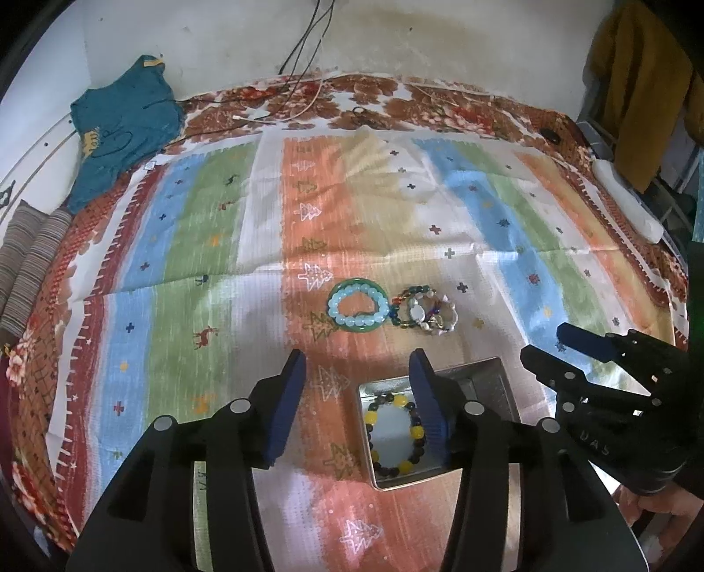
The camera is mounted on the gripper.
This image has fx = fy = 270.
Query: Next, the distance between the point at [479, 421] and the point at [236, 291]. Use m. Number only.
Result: 0.303
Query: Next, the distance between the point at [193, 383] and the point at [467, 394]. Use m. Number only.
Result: 0.300
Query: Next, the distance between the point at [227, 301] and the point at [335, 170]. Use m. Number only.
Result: 0.315
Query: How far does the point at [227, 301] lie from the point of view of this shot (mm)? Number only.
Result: 303
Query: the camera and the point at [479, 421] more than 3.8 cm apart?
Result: yes
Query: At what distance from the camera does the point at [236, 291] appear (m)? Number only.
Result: 0.308
